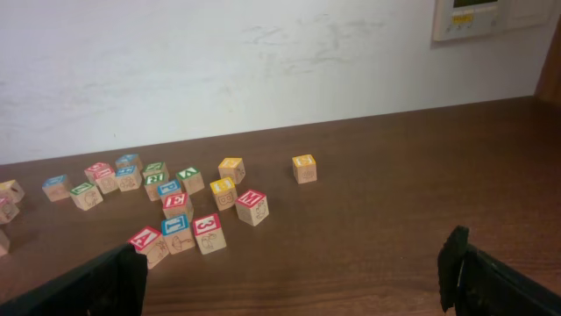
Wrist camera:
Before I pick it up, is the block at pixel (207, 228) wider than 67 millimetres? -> No
